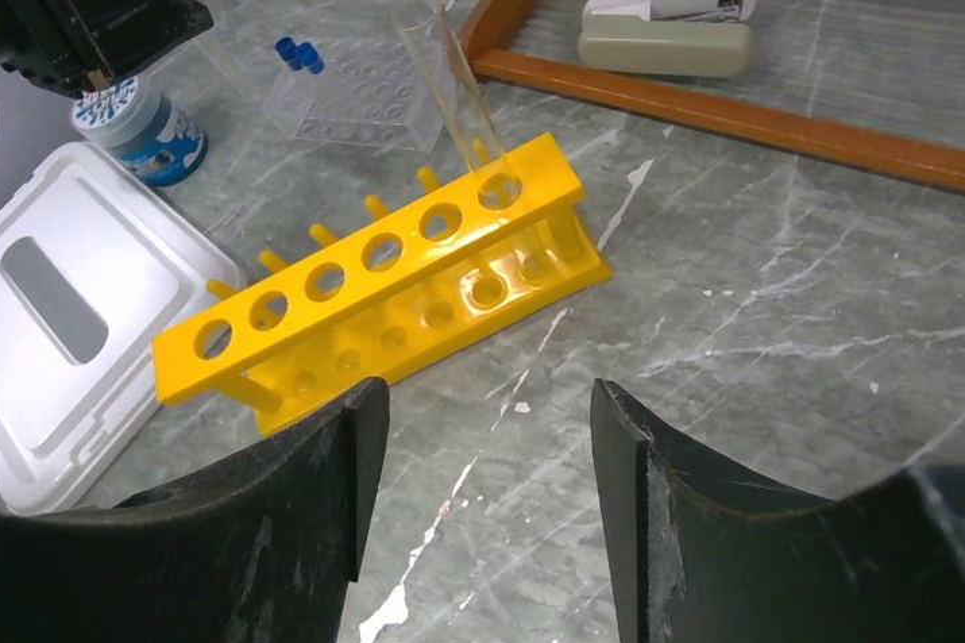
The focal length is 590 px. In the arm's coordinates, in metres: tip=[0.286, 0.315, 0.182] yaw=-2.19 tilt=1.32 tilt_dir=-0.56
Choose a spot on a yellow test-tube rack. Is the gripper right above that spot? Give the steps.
Yellow test-tube rack: pixel (415, 310)
Spot straight below the gripper: (589, 499)
Error right in the picture: about -0.097 m
Error up in the picture: about 0.112 m
Picture right, in the arm's axes = (cos(yaw), sin(yaw)) = (cos(-2.19), sin(-2.19)) = (-0.580, -0.814)
Picture up, in the arm's axes = (-sin(yaw), cos(yaw)) = (0.814, -0.580)
Move = error right * picture right + error up * picture up = -0.097 * (-0.580, -0.814) + 0.112 * (0.814, -0.580) = (0.147, 0.014) m
Target = tip + move = (0.286, 0.315) + (0.147, 0.014) = (0.433, 0.329) m
Distance to move = sqrt(0.147^2 + 0.014^2) = 0.148 m
Lined up (within 0.02 m)? 0.148 >= 0.02, so no
